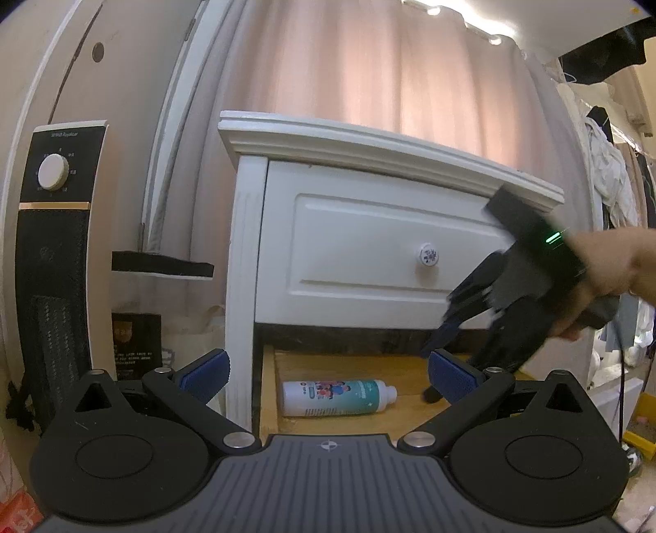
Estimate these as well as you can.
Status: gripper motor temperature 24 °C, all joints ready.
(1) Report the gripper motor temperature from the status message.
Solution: 24 °C
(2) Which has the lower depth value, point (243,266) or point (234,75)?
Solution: That's point (243,266).
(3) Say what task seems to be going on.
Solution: Putting a bottle in or taking it out of a drawer
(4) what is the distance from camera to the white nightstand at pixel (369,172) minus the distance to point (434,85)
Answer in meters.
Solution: My estimate is -0.475 m.
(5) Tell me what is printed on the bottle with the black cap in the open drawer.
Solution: The bottle's cap is white, not black; it has a colorful cartoon-like picture and text.
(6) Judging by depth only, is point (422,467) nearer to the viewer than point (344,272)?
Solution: Yes.
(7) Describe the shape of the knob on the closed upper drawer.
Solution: The knob is round.
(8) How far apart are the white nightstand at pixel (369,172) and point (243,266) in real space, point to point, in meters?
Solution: Estimated: 0.180 m.
